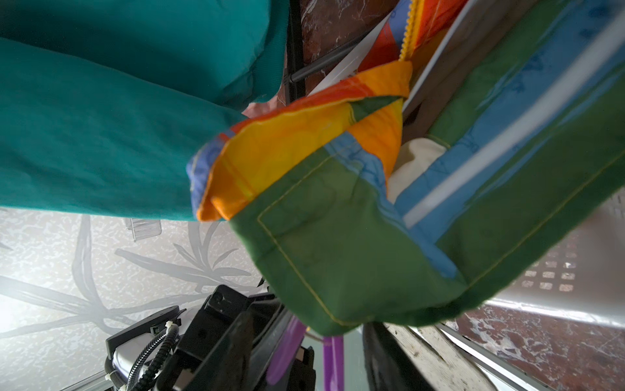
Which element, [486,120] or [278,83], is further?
[278,83]

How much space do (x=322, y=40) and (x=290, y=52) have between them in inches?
3.06

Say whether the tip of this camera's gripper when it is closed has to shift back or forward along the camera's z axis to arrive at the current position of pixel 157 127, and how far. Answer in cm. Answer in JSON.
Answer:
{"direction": "forward", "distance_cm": 7.1}

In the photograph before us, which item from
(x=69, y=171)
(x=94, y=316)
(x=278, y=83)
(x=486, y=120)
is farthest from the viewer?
(x=94, y=316)

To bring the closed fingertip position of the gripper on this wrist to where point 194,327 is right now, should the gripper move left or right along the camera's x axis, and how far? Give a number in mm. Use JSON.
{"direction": "left", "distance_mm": 80}

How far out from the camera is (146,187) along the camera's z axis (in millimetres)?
169

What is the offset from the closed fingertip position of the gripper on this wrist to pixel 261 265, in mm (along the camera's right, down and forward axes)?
(-15, -29, -22)

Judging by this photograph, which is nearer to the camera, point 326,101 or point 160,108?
point 326,101

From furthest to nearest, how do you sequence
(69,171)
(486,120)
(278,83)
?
(278,83), (69,171), (486,120)

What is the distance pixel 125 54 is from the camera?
17.2 cm

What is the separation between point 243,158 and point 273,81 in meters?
0.20

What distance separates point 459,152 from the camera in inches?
4.26

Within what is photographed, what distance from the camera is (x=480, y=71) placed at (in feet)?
0.37

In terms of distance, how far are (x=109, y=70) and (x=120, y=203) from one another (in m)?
0.09

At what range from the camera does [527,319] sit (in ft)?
0.84

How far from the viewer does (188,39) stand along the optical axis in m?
0.18

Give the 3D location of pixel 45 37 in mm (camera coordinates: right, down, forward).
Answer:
(-173, -98, 146)

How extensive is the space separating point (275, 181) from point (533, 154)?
4.30 inches

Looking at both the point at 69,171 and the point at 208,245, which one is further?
the point at 208,245

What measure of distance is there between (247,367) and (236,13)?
0.742ft

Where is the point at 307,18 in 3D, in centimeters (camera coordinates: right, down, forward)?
(0.6, -35.0, 46.4)

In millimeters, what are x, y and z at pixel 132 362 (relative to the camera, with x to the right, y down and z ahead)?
(-263, 236, 334)

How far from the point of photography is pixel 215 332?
15.9cm

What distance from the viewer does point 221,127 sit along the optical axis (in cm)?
19.5

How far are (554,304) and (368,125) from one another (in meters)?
0.20

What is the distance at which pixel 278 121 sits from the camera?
77 mm

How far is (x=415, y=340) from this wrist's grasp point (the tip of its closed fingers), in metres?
0.38
